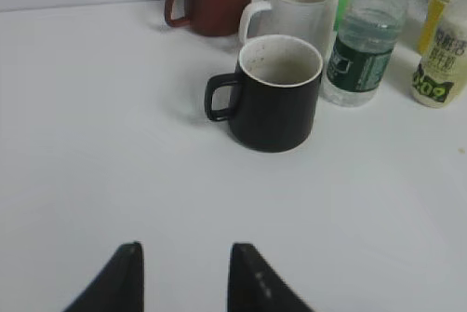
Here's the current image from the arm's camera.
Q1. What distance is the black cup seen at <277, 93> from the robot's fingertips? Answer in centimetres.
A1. approximately 32.9 cm

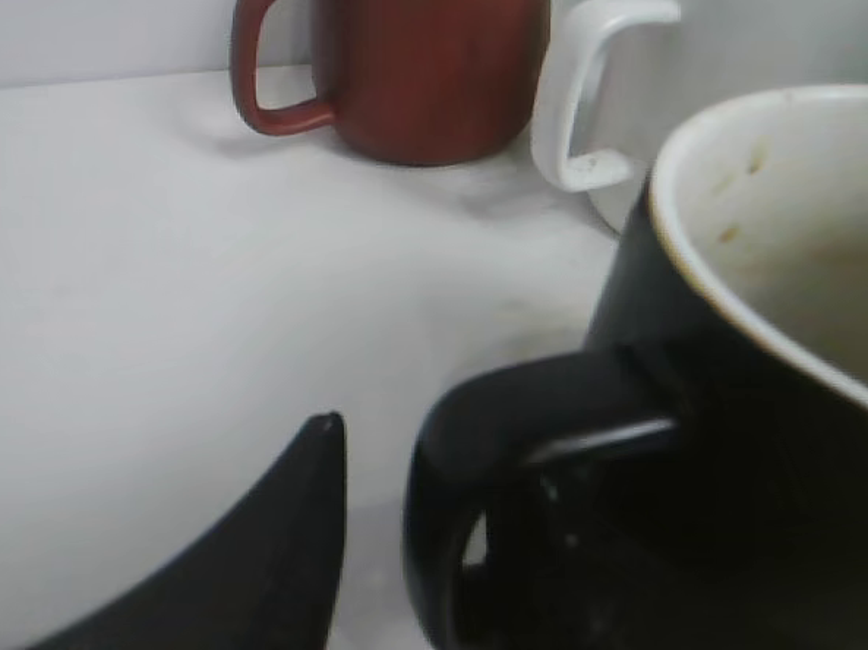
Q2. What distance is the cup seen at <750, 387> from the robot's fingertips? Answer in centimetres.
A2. approximately 6.0 cm

